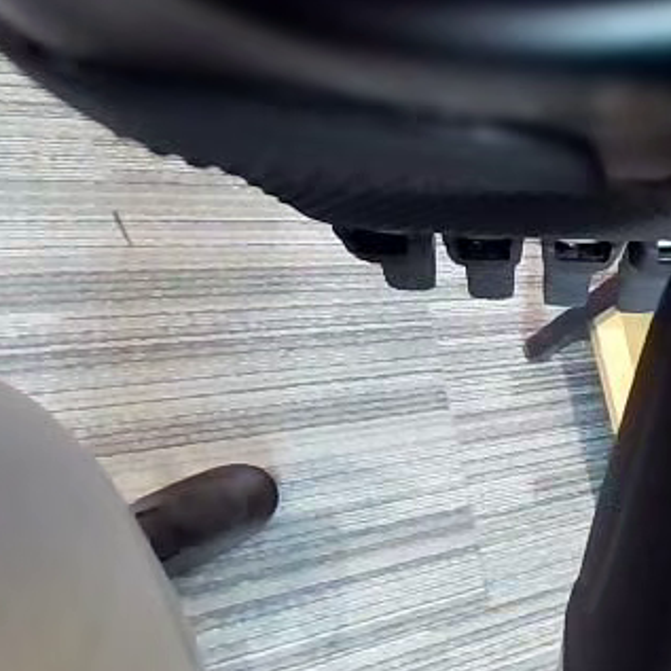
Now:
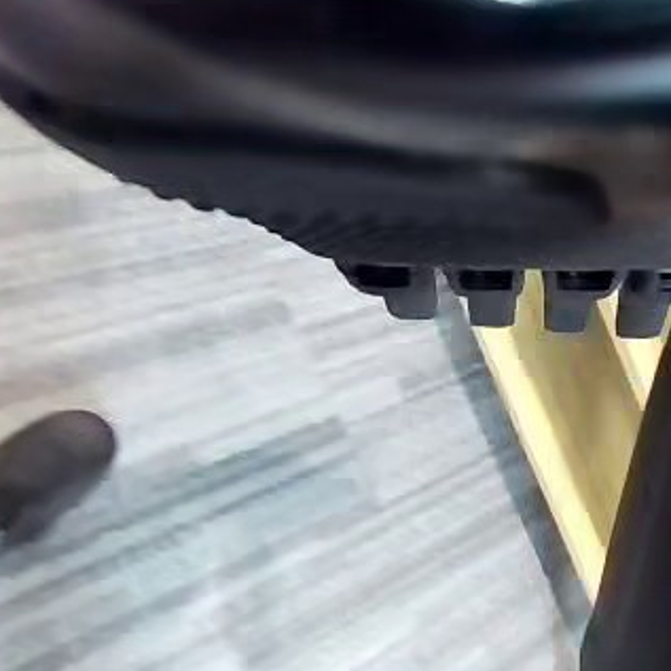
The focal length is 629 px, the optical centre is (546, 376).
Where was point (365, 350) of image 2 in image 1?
[507, 446]
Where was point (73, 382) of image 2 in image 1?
[251, 433]
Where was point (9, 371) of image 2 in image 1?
[203, 414]
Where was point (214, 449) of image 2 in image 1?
[355, 519]
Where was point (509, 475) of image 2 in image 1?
hidden
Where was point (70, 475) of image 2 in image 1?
[230, 522]
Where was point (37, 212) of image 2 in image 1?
[258, 278]
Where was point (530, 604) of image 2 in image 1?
out of view
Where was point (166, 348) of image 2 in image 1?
[334, 414]
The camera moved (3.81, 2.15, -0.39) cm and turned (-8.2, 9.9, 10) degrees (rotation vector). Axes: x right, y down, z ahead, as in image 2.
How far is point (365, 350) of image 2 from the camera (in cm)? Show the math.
Same point in image 1: (507, 446)
Lens distortion: small
Corrected for the turn = (507, 446) rotated by (8.2, -9.9, -10) degrees = (402, 372)
Shift in x = 402 − 365 = 37 px
Pixels from centre = 402 − 546 = -144 px
Depth = (focal length × move right − pixels from centre × move ahead) ÷ shift = (629 × 3.81 − (-144) × (-0.39)) ÷ 37 = (2396.49 − 56.16) ÷ 37 = 2340.33 ÷ 37 = 63.3 cm
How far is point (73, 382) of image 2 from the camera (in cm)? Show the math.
Same point in image 1: (251, 433)
Lens distortion: small
Corrected for the turn = (251, 433) rotated by (8.2, -9.9, -10) degrees = (118, 409)
Shift in x = 118 − 73 = 45 px
Pixels from centre = 118 − 546 = -428 px
Depth = (focal length × move right − pixels from centre × move ahead) ÷ shift = (629 × 3.81 − (-428) × (-0.39)) ÷ 45 = (2396.49 − 166.92) ÷ 45 = 2229.57 ÷ 45 = 49.5 cm
